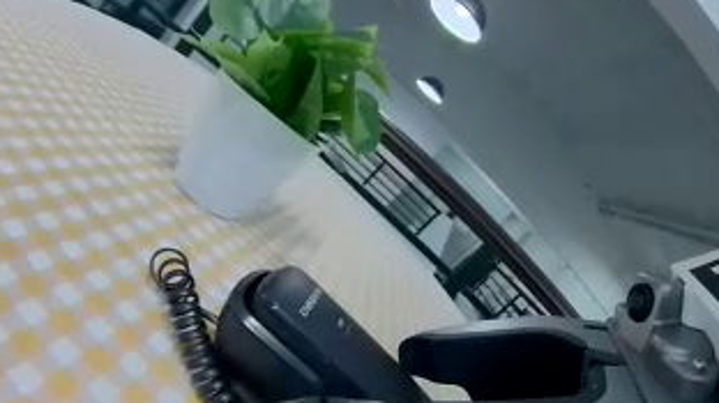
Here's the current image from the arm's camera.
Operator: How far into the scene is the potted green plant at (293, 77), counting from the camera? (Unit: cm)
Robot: The depth is 22.6 centimetres.
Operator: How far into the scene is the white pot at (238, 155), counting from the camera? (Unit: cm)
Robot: The depth is 25.2 centimetres.
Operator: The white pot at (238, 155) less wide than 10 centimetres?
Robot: Yes.
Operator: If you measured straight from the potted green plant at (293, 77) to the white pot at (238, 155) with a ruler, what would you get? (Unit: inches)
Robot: Just about 2.8 inches.
